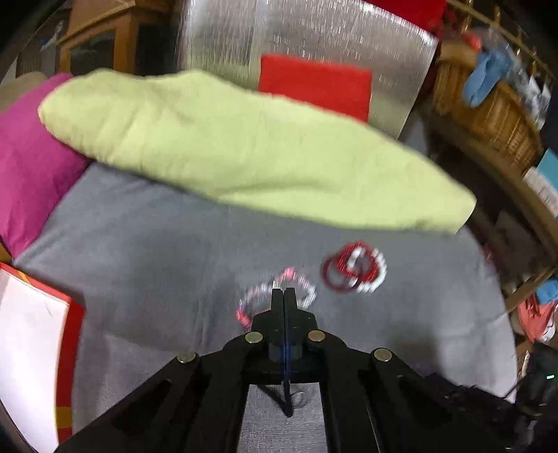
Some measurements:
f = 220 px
Operator: Depth reading at the surface at (197, 152)?
[A] 12.5 centimeters
[B] 25.2 centimeters
Robot: B
Operator: What's the z-distance of the surface at (334, 257) from the camera?
[A] 7.1 centimeters
[B] 50.7 centimeters
[C] 13.6 centimeters
[D] 26.3 centimeters
Robot: D
Operator: Find the distance between the surface at (373, 103) and the camera.
[A] 41.8 centimeters
[B] 25.2 centimeters
[C] 114.5 centimeters
[D] 69.2 centimeters
Robot: D
Operator: The surface at (435, 306) vs the surface at (196, 65), which is nearer the lens?
[A] the surface at (435, 306)
[B] the surface at (196, 65)
Robot: A
